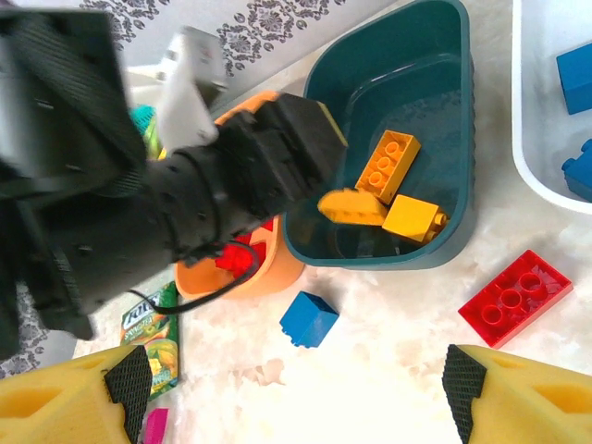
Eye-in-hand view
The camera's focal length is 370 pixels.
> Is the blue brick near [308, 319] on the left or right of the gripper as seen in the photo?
right
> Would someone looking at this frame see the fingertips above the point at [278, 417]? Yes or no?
Yes
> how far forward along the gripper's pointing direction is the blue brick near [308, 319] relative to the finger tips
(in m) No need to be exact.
0.19
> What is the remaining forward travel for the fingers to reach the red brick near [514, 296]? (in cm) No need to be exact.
13
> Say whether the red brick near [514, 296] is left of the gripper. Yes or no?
No
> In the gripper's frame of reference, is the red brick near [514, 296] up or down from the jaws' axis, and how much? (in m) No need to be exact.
down 0.07
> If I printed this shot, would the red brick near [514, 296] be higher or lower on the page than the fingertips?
Higher
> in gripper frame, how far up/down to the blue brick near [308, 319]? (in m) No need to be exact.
down 0.15
